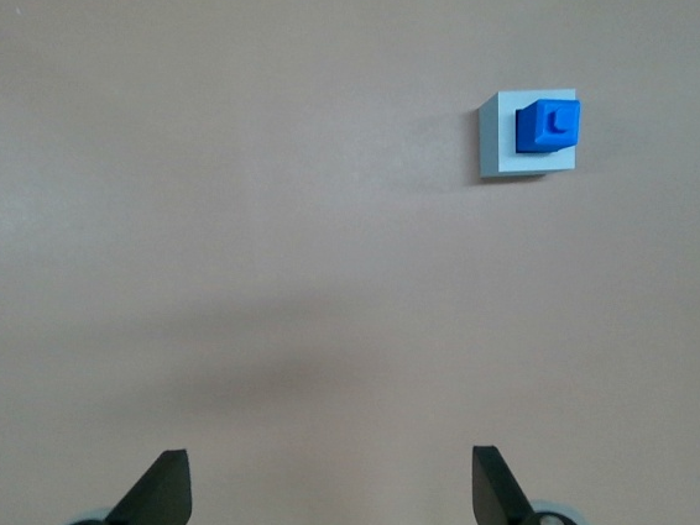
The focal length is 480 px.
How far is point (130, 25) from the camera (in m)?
0.59
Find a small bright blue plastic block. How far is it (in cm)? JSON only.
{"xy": [548, 125], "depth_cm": 49.6}
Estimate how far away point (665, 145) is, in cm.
63.3
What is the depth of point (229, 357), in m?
0.64
